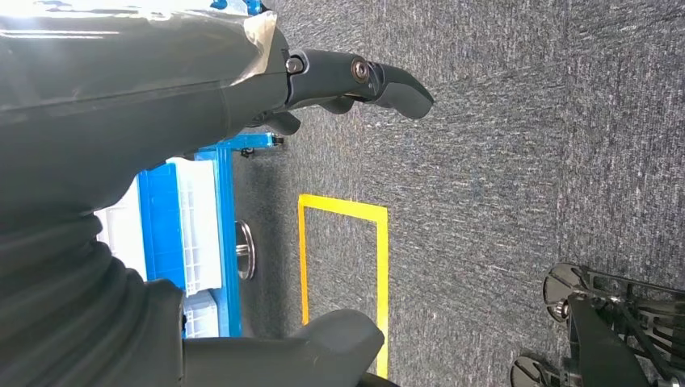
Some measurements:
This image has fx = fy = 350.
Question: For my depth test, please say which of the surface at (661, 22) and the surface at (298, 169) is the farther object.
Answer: The surface at (298, 169).

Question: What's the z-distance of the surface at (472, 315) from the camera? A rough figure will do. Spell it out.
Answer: Sixty-three centimetres.

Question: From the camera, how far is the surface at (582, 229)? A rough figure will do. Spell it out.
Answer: Forty-eight centimetres.

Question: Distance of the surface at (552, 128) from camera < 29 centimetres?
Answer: No.

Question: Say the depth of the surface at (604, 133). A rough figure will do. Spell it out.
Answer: Forty-five centimetres.

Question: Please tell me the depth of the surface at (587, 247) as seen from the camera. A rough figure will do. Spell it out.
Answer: Forty-eight centimetres.

